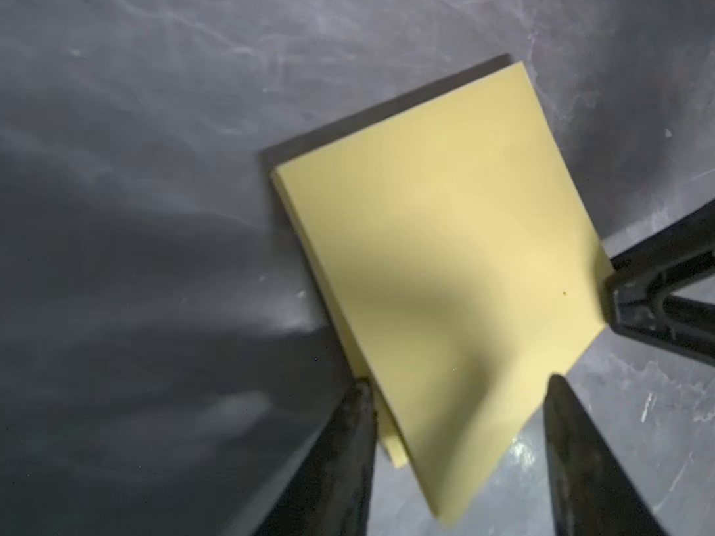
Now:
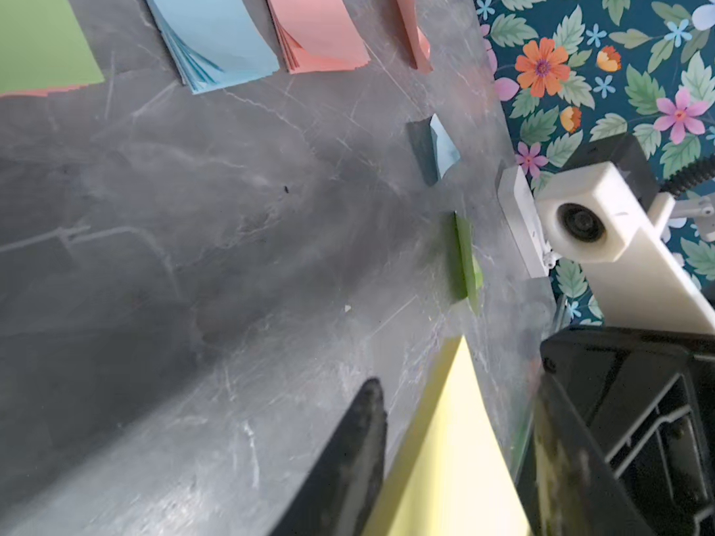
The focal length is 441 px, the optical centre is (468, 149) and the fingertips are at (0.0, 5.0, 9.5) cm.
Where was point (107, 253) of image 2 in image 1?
out of view
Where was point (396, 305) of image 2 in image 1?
[713, 161]
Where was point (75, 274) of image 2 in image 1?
out of view
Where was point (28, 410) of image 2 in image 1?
[379, 57]
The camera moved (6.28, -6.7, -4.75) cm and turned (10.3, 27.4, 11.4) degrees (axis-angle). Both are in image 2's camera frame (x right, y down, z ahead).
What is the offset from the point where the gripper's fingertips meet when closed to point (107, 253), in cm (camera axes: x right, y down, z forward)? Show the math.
In image 1: out of view, so can't triangulate
Depth by eye ≈ 16.0 cm
Right of the camera ≈ -13.1 cm
Down from the camera ≈ 3.6 cm
From the fingertips = (right, down, depth) − fingertips = (-13.1, 3.6, 16.0) − (0.0, 5.0, 9.5) = (-13.1, -1.4, 6.5) cm
Between the fingers? no
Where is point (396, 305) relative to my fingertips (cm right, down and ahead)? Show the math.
In image 1: (713, 161)
Lens distortion: small, but non-square pixels can throw off triangulation
Depth by eye ≈ 31.3 cm
Right of the camera ≈ -5.1 cm
Down from the camera ≈ 10.4 cm
From the fingertips = (right, down, depth) − fingertips = (-5.1, 10.4, 31.3) − (0.0, 5.0, 9.5) = (-5.1, 5.4, 21.8) cm
Between the fingers? no
